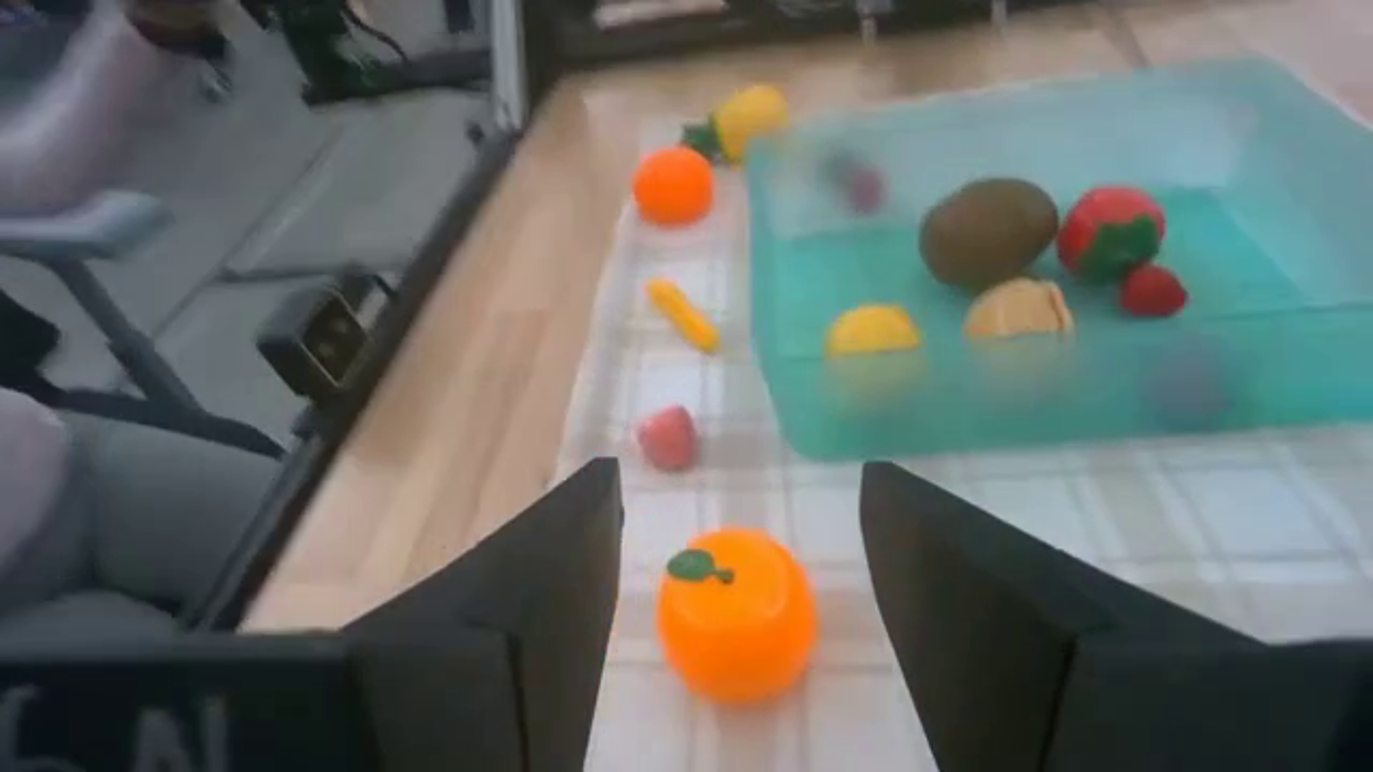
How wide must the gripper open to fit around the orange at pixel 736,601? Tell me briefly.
I'd put it at 4.9 cm.
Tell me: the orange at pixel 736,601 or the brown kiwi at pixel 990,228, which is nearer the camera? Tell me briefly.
That's the orange.
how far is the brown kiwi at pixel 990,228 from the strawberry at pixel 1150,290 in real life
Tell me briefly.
Looks like 7.4 cm.
